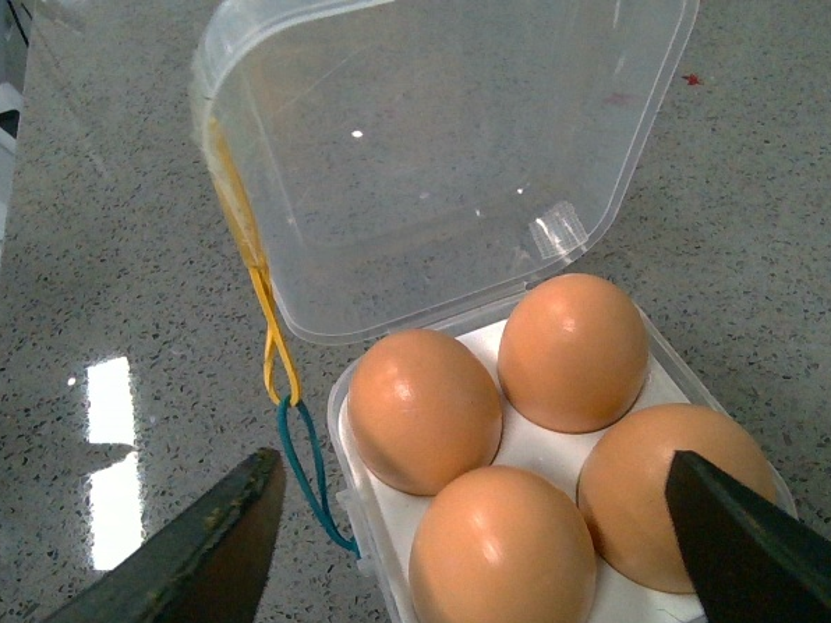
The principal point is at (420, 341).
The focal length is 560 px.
What would the camera-frame (x forward, y right, z down) coordinates of the egg be, in centimetres, if you shifted the origin to the gripper's fingertips? Answer: (0.8, 0.8, 2.1)
